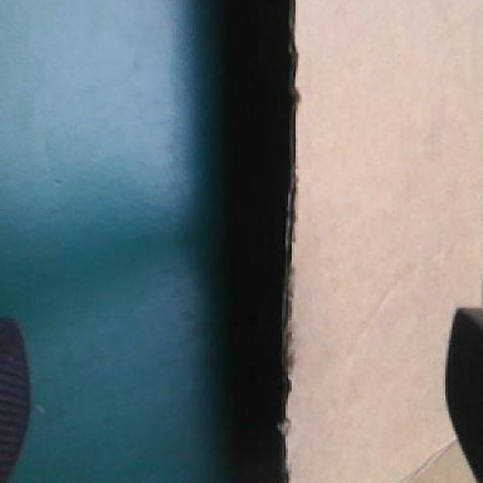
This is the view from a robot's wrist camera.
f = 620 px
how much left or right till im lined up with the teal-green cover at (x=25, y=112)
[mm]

46mm left.

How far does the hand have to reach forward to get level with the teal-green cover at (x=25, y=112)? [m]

Approximately 0.033m.

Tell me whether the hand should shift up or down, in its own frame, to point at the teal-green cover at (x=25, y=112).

Up.

